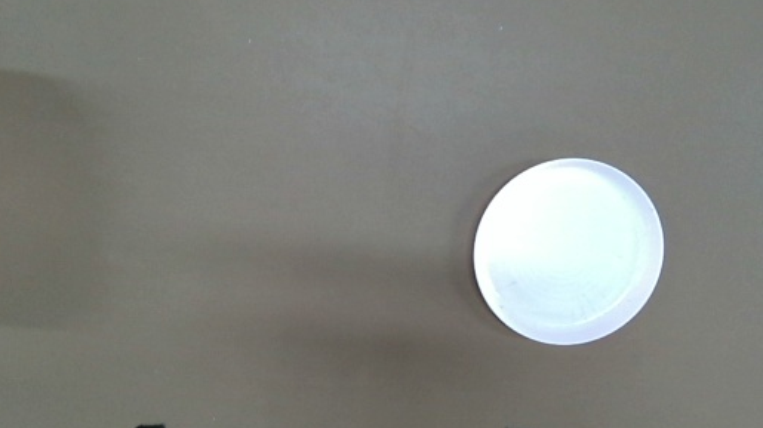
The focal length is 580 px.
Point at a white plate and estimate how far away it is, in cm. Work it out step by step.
Pixel: (571, 239)
Endpoints: (474, 251), (662, 251)
Span in the image = 662 - 474 = 188 px
Physical span ~ 18.5 cm
Depth = focal length * physical span / span in the image = 580 * 18.5 / 188 = 57.1 cm
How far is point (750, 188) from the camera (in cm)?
56.4
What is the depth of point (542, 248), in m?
0.571
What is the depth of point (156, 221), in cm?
57.6
